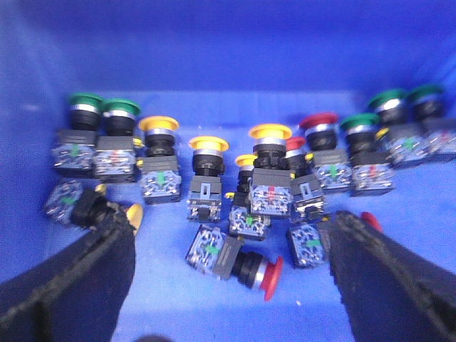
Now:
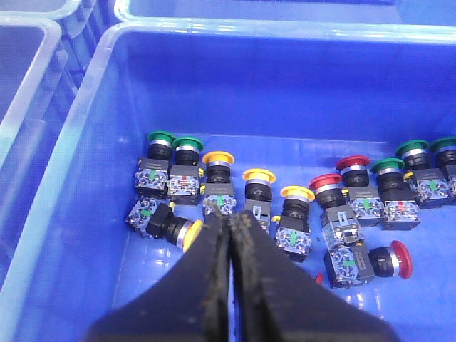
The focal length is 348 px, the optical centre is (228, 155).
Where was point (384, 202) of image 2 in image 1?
[354, 167]
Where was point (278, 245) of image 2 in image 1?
[232, 227]
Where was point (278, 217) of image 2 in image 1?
[232, 194]
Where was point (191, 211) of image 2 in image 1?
[129, 191]
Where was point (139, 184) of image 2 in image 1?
[58, 163]
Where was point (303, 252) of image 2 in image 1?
[261, 234]
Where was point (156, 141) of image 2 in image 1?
[77, 106]
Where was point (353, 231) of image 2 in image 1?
[318, 204]
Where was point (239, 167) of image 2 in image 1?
[186, 132]
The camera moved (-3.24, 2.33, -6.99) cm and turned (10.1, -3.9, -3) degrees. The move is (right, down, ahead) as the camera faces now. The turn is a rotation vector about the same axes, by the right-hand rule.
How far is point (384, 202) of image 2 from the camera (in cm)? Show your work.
Match in image 1: (354, 167)
Lens distortion: small
Without the rotation = (354, 167) rotated by (-10.1, 3.9, 3) degrees = (382, 238)
Disparity in y = 238 − 202 = 36 px
Pixels from centre = 238 − 155 = 83 px
Depth = (focal length × move down − pixels from centre × move ahead) / disparity = (348 × 2.33 − 83 × (-6.99)) / 36 = (810.84 − (-580.17)) / 36 = 1391.01 / 36 = 38.6 cm
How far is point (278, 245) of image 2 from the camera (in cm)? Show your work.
Match in image 1: (232, 227)
Lens distortion: small
Without the rotation = (232, 227) rotated by (-10.1, 3.9, 3) degrees = (251, 295)
Disparity in y = 295 − 245 = 50 px
Pixels from centre = 295 − 155 = 140 px
Depth = (focal length × move down − pixels from centre × move ahead) / disparity = (348 × 2.33 − 140 × (-6.99)) / 50 = (810.84 − (-978.6)) / 50 = 1789.44 / 50 = 35.8 cm
